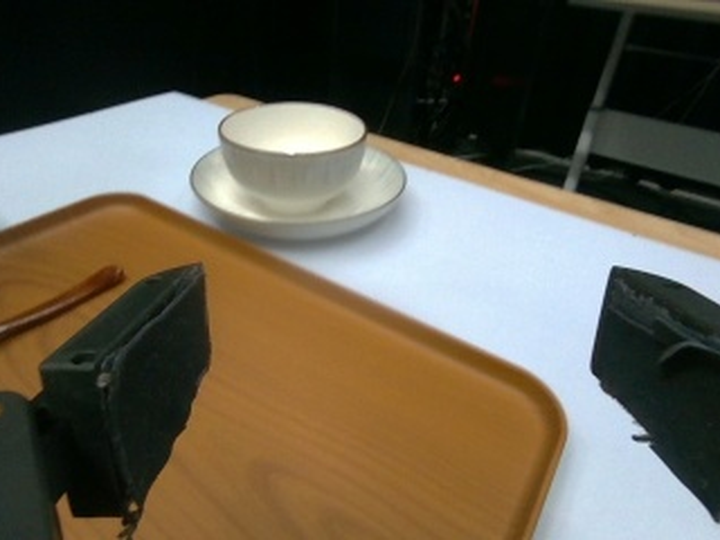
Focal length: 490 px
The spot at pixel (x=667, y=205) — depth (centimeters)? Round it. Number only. 183
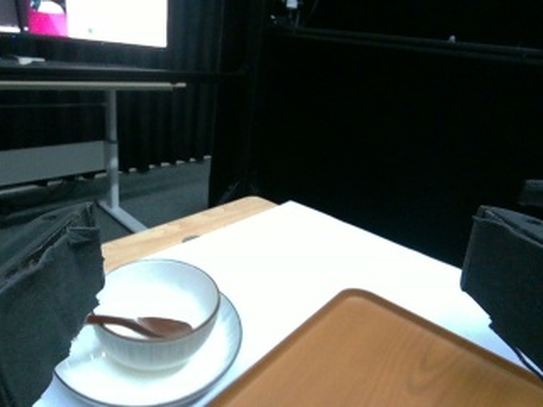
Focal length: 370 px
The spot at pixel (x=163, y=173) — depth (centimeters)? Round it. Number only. 251
